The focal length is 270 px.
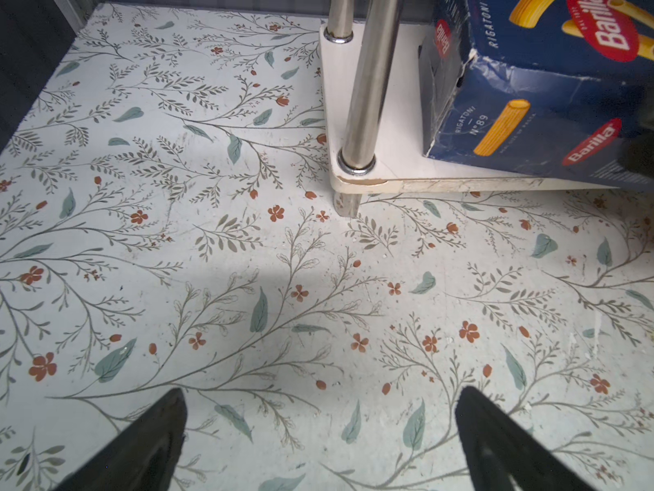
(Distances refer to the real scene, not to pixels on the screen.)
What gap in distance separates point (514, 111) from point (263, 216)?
0.687ft

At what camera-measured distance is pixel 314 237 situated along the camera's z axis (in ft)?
0.85

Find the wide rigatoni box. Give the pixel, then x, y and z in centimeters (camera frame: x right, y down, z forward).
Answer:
(523, 106), at (12.5, -8.3, 17.8)

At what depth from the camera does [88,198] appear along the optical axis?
0.855 ft

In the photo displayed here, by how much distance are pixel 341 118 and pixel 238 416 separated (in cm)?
23.3

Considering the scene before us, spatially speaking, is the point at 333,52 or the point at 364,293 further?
the point at 333,52

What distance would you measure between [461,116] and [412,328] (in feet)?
0.50

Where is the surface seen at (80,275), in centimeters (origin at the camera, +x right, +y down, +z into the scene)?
(-20.9, 2.4, 22.9)

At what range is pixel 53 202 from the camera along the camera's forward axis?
256mm

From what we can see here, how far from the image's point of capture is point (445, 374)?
0.22 m

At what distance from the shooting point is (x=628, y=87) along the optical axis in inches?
6.56

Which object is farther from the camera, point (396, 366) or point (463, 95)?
point (396, 366)

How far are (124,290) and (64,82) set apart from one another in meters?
0.28

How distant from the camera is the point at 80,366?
201mm

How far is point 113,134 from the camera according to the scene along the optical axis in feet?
0.97

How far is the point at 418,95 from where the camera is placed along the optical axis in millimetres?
256

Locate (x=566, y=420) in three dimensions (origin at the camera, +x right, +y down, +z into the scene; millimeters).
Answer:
(180, 123, 211)

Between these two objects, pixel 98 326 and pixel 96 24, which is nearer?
pixel 98 326
